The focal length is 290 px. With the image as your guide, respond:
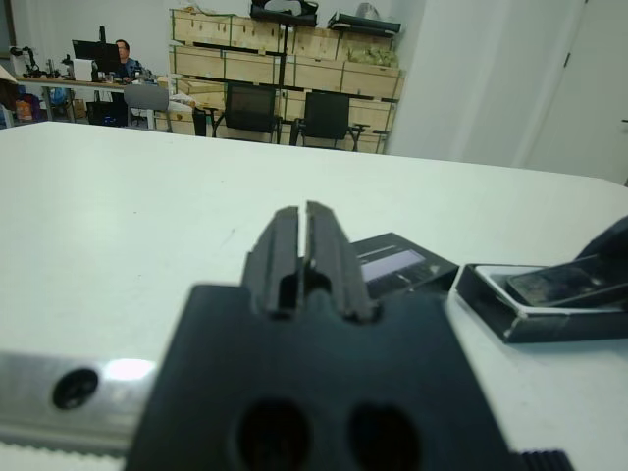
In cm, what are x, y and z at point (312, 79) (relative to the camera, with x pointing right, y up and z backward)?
(15.6, 155.6, -286.6)

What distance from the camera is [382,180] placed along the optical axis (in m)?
0.478

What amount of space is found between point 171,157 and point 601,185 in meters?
0.991

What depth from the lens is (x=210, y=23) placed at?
2790 mm

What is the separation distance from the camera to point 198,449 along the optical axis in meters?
0.036

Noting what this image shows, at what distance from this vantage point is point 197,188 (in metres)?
0.334

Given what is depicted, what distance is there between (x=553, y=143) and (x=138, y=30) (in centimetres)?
426.9

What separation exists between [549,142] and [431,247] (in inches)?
135.23

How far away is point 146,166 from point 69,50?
401.3 cm

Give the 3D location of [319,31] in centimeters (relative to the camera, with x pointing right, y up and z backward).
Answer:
(22.3, 202.8, -285.4)

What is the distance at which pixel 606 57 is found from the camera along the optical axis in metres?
2.209

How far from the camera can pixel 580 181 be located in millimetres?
727

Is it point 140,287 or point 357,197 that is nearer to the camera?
point 140,287

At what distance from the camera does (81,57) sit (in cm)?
278.0

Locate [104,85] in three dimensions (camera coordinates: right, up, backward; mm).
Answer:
(-1700, 1338, -2541)

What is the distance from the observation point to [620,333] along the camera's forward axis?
0.167 m

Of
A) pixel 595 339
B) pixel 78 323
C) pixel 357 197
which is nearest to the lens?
pixel 78 323

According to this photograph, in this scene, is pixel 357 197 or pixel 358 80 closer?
pixel 357 197

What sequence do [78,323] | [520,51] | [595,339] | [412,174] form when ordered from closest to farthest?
[78,323] → [595,339] → [412,174] → [520,51]

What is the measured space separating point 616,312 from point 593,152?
3.233 metres

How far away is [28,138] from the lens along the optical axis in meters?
0.464

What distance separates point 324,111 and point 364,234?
8.427 ft

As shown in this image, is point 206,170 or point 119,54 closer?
point 206,170
